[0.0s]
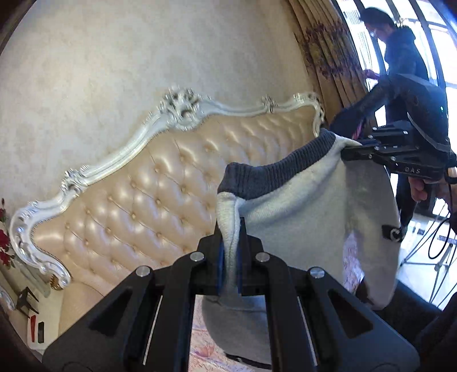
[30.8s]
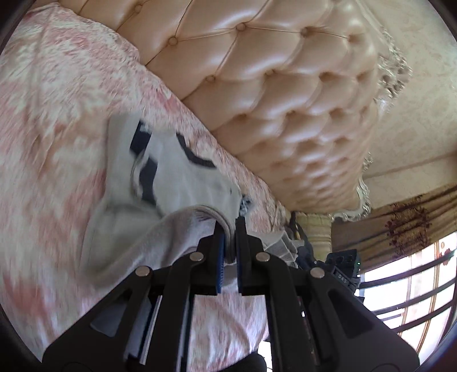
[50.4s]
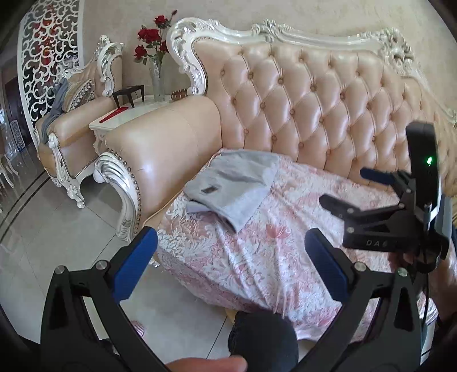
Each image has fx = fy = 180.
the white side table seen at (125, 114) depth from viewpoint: 859 millimeters
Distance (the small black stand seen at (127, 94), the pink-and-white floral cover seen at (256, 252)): 1227 millimeters
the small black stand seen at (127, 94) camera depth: 956 millimeters
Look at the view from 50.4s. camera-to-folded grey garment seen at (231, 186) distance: 485 millimeters
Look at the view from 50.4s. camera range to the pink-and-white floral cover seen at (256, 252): 355 millimeters
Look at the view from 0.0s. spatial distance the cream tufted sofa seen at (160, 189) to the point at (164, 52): 761 millimeters
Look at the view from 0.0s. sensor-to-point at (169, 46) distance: 745 millimeters
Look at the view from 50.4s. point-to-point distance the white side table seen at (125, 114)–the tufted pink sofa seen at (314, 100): 1008 millimeters
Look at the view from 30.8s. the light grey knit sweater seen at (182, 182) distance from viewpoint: 274 millimeters
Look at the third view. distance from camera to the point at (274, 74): 638 millimeters
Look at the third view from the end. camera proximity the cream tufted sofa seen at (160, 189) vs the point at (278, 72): the cream tufted sofa seen at (160, 189)
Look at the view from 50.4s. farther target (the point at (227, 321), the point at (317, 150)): the point at (317, 150)
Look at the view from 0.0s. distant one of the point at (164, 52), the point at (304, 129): the point at (304, 129)
